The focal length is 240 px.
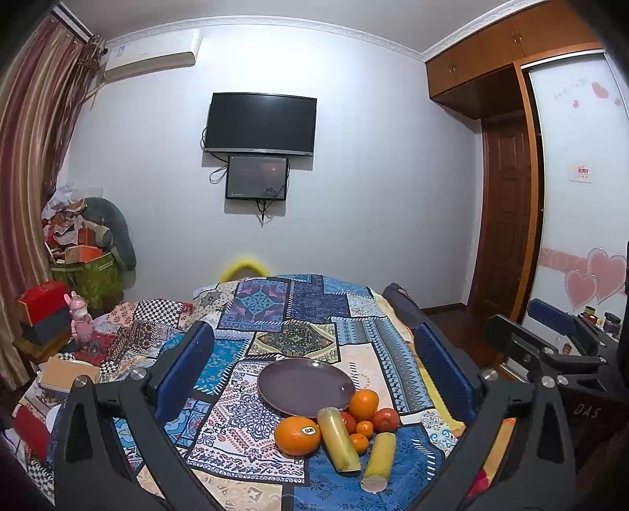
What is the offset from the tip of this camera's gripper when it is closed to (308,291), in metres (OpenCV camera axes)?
(-0.028, 0.105, 0.761)

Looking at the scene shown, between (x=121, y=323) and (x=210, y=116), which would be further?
(x=210, y=116)

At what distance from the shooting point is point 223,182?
146.5cm

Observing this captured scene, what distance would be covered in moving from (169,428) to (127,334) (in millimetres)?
753

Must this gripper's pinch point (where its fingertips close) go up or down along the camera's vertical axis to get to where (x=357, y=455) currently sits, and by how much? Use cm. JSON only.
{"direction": "down", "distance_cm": 24.6}

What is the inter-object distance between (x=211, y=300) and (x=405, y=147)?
1738 millimetres

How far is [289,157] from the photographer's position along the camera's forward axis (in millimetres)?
1532

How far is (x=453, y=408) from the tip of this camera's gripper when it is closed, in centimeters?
8.6

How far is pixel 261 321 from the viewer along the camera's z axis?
2.317 ft

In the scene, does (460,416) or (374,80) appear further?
(374,80)

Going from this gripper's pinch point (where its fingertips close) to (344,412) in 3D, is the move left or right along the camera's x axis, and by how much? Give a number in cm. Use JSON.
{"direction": "right", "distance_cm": 5.0}

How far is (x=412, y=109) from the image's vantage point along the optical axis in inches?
65.12

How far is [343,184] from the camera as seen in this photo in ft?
5.426

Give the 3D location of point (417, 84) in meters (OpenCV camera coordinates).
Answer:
(0.901, -1.494, 1.618)

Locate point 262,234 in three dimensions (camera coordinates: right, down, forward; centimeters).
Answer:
(-35.9, -12.4, 159.6)

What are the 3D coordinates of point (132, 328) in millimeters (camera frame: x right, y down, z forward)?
(-789, 323, 783)

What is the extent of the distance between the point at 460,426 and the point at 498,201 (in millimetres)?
2160

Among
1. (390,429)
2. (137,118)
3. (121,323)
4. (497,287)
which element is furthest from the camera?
(497,287)

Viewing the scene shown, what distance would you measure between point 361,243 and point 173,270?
4.547ft

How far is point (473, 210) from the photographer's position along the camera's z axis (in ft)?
6.529

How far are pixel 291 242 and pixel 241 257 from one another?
357 mm

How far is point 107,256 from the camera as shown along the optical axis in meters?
1.160

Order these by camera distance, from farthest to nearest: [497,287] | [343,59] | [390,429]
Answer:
[497,287]
[343,59]
[390,429]

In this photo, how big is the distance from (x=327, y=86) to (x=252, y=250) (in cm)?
131.7

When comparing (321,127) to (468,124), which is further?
(468,124)

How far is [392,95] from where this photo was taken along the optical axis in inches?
62.72

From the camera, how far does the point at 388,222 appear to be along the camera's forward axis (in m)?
1.794
